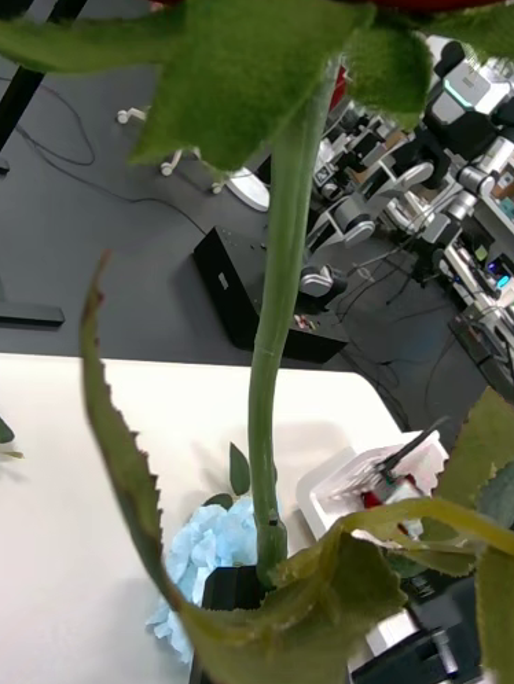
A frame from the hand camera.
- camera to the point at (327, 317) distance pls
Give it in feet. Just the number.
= 9.1
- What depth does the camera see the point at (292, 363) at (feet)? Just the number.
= 8.6
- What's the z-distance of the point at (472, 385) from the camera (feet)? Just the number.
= 13.9
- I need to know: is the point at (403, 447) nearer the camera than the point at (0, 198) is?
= yes
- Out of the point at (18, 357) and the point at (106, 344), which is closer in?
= point at (18, 357)
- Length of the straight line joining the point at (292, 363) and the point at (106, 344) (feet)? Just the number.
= 3.4
